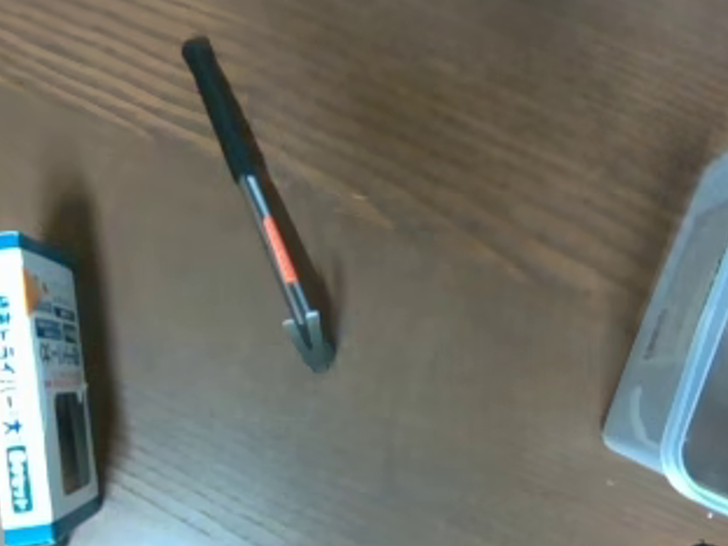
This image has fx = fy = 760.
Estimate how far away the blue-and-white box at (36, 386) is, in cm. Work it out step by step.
Actual span: about 13.0 cm
Edge pixels: (20, 235), (53, 543)
Span in pixels = sqrt((53 - 20)^2 + (543 - 235)^2) = 310 px
Depth = focal length * actual span / span in pixels = 760 * 13.0 / 310 = 31.9 cm
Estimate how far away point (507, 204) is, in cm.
39.9
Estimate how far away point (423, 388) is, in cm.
39.1
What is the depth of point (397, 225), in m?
0.40
